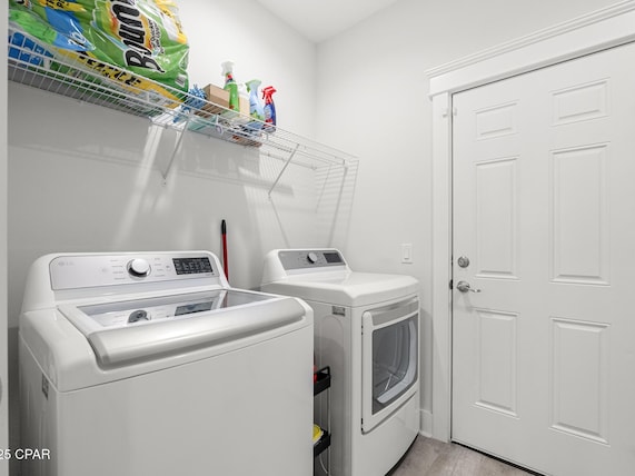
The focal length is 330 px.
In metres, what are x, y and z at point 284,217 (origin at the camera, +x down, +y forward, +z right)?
(-0.15, 2.32, -0.23)

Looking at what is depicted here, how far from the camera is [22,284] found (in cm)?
128

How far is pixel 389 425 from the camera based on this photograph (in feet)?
5.26

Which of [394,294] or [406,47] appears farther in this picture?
[406,47]

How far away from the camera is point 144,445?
0.77m

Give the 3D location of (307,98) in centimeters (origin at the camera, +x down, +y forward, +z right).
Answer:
(-109, 256, -8)

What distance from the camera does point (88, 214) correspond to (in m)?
1.44

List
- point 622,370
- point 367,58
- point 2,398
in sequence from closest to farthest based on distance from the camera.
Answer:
point 2,398, point 622,370, point 367,58

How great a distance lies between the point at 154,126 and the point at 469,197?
5.66ft

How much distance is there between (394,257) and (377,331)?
2.31 feet

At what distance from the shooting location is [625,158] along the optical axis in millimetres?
1418

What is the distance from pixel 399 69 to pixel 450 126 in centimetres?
57

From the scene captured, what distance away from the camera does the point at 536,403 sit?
1618mm

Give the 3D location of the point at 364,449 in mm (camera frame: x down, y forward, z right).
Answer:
(944, 1457, 210)

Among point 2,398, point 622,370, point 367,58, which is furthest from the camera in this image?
point 367,58

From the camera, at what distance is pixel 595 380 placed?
1475 mm

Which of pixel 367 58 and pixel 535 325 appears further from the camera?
pixel 367 58

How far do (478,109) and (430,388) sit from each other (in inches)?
64.8

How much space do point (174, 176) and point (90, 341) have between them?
1.14 m

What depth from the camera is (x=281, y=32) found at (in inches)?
92.1

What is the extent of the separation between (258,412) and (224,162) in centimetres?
141

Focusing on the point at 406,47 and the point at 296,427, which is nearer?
the point at 296,427

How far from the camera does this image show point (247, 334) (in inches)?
39.4
